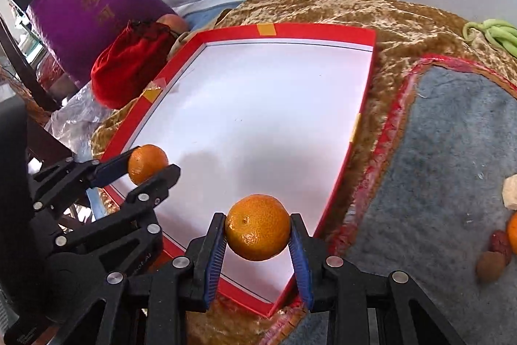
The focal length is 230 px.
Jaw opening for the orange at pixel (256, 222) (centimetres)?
3.1 centimetres

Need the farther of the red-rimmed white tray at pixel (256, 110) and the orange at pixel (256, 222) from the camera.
The red-rimmed white tray

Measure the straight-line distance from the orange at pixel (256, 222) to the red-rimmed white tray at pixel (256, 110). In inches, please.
5.4 inches

